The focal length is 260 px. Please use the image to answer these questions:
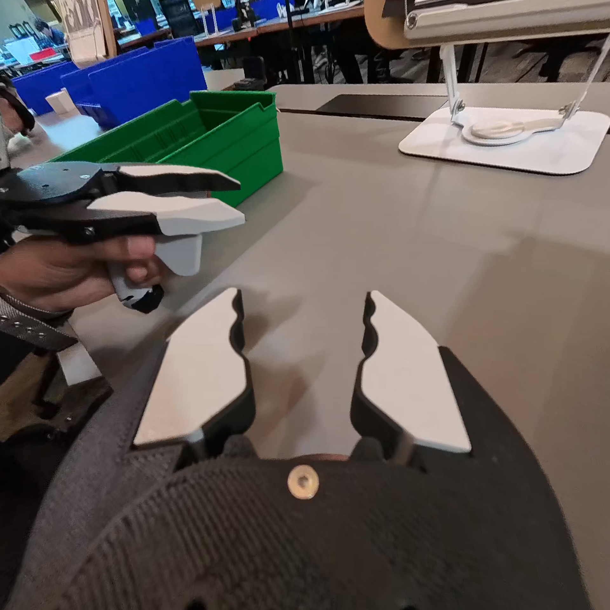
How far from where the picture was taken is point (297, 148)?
46.9 cm

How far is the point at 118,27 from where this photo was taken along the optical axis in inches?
135.89

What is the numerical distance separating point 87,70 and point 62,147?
0.717 feet

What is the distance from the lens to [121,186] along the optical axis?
0.203m

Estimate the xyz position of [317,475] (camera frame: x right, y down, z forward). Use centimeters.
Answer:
(0.3, 3.5, 5.2)

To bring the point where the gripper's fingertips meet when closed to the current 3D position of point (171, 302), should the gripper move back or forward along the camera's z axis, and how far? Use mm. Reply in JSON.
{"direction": "forward", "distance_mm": 142}

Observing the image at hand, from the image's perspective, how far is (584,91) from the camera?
11.79 inches

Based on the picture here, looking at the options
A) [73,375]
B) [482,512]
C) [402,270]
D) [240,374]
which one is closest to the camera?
[482,512]

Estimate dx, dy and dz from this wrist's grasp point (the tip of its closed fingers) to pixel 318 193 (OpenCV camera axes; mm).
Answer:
(19, -151, 219)

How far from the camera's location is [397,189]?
33.7 cm

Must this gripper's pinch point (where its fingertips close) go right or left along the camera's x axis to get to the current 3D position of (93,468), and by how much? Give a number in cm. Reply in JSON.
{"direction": "left", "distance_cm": 4.5}

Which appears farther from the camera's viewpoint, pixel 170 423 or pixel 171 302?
pixel 171 302

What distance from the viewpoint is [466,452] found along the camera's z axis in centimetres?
6.0

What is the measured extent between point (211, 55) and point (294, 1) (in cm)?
91.9

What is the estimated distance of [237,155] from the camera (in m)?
0.343

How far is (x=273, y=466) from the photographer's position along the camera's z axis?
53mm

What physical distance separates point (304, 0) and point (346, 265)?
2559 millimetres

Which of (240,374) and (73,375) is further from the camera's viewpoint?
(73,375)

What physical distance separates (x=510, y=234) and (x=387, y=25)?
279 millimetres

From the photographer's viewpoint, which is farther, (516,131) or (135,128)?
(135,128)

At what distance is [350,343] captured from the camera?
217 mm

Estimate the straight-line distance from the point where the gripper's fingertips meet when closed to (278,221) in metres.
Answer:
0.227

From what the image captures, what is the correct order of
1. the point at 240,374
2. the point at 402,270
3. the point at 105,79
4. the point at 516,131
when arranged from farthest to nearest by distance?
1. the point at 105,79
2. the point at 516,131
3. the point at 402,270
4. the point at 240,374

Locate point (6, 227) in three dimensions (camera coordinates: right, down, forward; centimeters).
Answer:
(-19.7, -5.1, 16.9)

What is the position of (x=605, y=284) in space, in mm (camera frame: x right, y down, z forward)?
(241, -16, 205)

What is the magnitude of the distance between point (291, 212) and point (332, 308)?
17.4 cm

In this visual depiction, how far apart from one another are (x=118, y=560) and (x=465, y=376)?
9.0 centimetres
